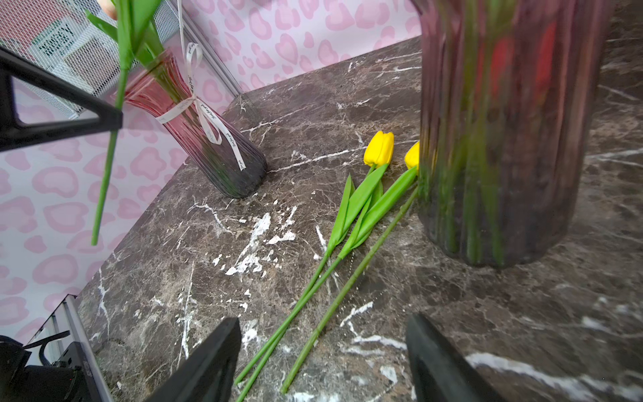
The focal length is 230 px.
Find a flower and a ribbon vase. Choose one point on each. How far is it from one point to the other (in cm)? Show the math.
Flower: pixel (378, 154), depth ≈ 28.0 cm
Ribbon vase: pixel (224, 154), depth ≈ 36.2 cm
Difference across the image ≈ 22.7 cm
Depth difference = 36.2 - 28.0 = 8.2 cm
Distance = sqrt(difference across the image^2 + depth difference^2) = sqrt(22.7^2 + 8.2^2) = 24.1 cm
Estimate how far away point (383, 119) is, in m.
0.36
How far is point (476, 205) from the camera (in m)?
0.14
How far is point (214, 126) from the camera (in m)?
0.34
